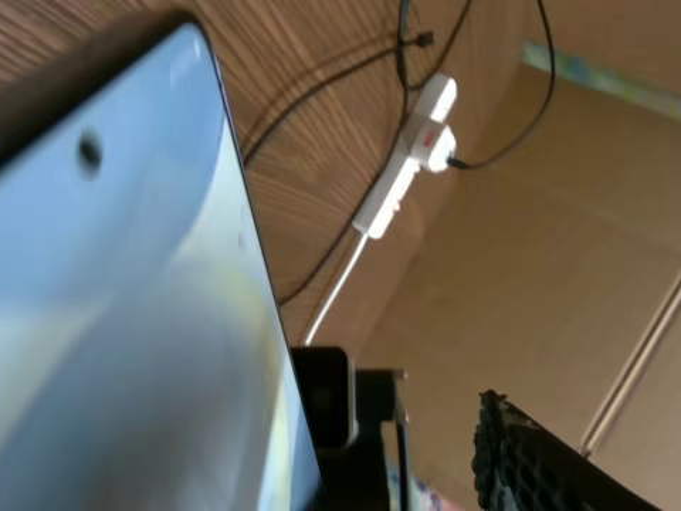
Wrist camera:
depth to pixel (508, 378) ... 844mm
pixel (500, 46) observed depth ... 710mm
camera range to pixel (647, 206) ... 800mm
